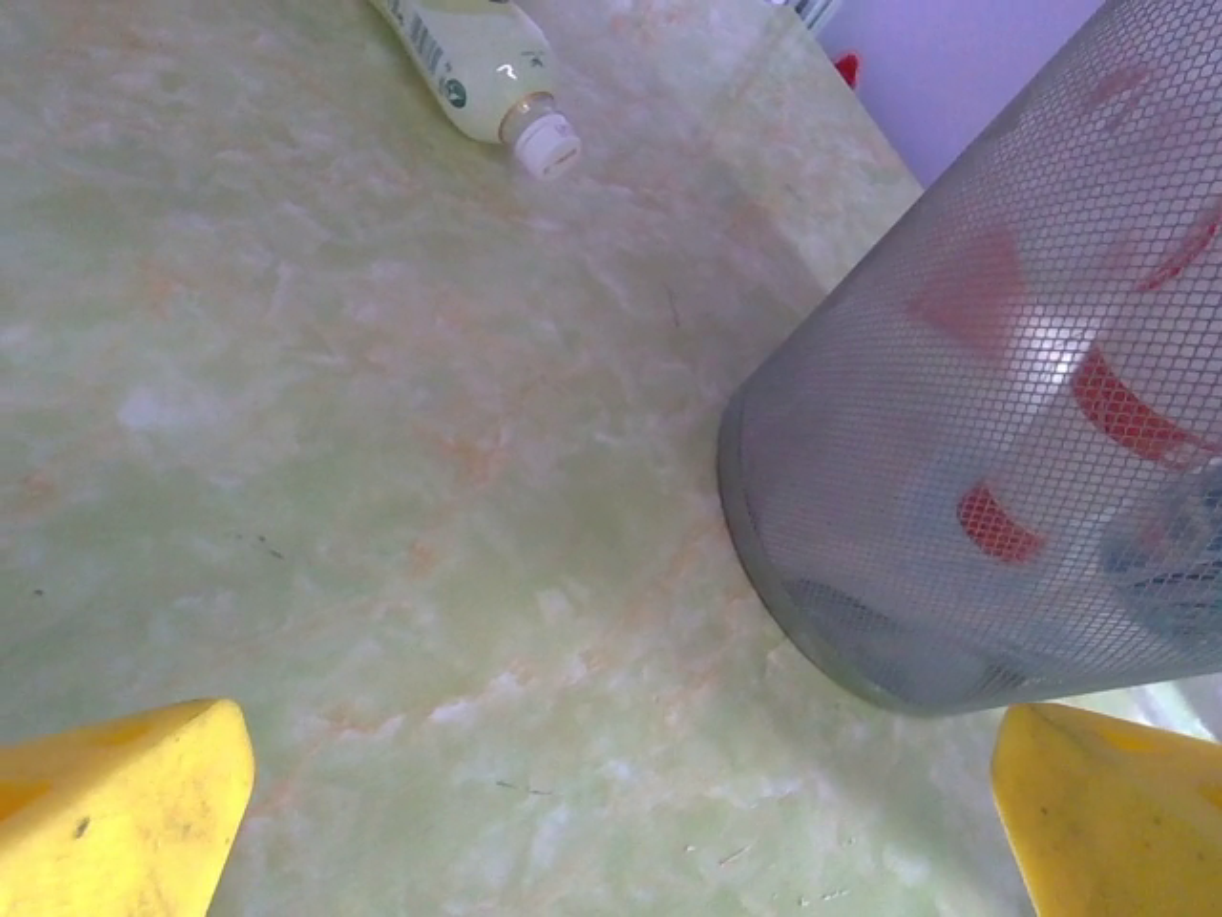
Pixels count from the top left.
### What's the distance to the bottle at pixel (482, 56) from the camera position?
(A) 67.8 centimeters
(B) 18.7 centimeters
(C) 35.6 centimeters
C

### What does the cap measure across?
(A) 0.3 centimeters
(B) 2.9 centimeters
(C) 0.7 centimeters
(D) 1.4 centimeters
B

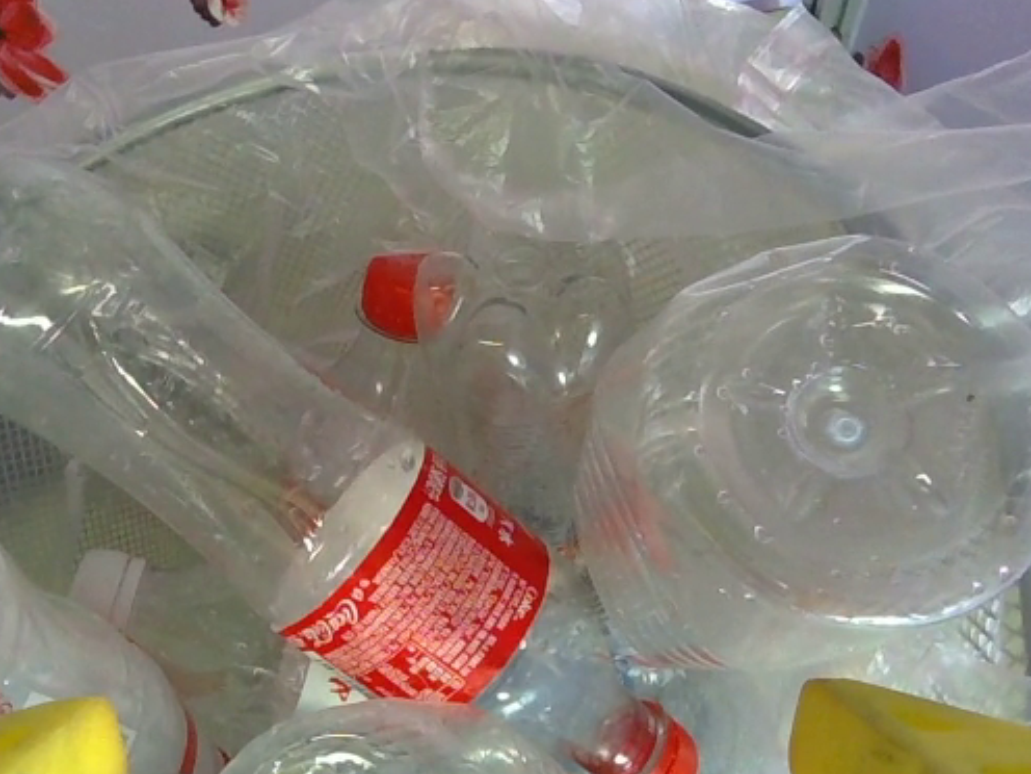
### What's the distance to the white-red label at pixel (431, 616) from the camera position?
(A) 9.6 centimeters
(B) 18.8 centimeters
B

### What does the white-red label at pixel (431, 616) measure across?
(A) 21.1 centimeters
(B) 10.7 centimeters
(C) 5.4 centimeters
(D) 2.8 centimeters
C

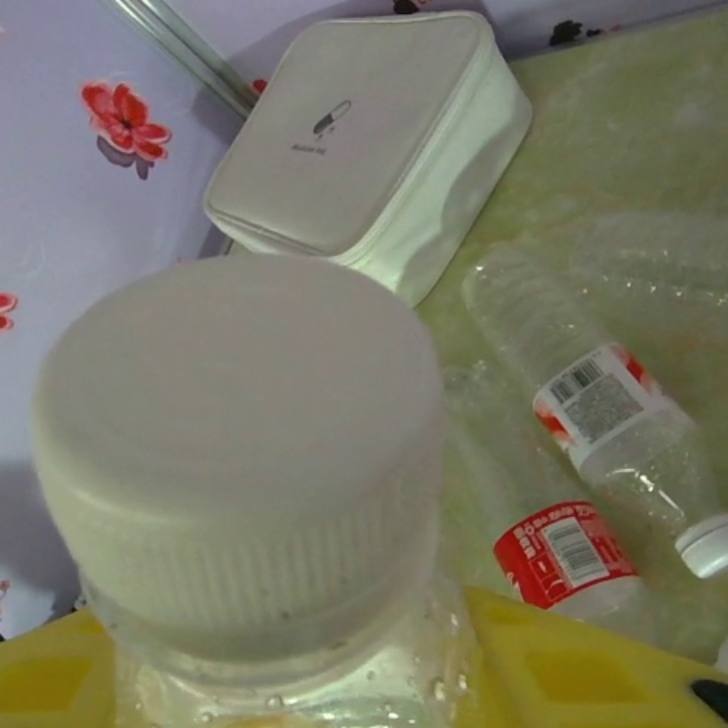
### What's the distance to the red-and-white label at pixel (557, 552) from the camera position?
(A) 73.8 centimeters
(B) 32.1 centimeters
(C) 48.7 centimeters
B

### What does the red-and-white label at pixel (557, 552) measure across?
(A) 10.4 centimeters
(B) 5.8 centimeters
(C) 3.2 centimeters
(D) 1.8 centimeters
B

